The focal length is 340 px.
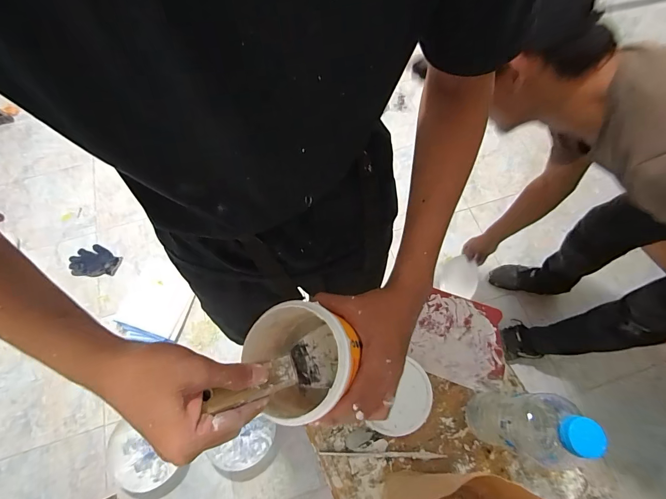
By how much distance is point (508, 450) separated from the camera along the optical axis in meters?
0.49

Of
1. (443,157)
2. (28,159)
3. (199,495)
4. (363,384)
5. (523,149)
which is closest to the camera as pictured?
(363,384)

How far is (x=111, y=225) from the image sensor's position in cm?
153.3

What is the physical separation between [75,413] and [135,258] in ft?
1.99

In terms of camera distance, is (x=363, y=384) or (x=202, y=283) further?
(x=202, y=283)

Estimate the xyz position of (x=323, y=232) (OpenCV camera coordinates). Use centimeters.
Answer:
(-1.0, -2.0, 39.0)

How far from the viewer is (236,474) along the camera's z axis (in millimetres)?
1153

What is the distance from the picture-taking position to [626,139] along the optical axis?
1.497ft

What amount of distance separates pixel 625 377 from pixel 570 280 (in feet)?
1.65

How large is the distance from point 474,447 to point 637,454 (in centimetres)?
123.4

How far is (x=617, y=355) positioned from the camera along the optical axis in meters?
1.33

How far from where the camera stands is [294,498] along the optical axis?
1.15 m

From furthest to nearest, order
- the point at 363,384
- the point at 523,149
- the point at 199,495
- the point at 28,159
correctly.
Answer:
1. the point at 28,159
2. the point at 523,149
3. the point at 199,495
4. the point at 363,384

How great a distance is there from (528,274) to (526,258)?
12.9cm

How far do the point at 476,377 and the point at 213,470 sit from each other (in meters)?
1.04

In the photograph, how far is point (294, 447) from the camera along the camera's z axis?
1.19 meters

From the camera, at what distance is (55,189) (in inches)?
64.85

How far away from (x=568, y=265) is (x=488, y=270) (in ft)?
1.08

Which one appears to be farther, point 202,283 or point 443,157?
point 202,283

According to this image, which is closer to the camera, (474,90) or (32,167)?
(474,90)

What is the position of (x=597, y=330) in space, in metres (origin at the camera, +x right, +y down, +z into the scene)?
(0.780, 0.240, 1.008)

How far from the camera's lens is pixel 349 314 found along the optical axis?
352 mm

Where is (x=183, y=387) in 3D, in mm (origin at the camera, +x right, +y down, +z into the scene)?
(-109, 101, 249)
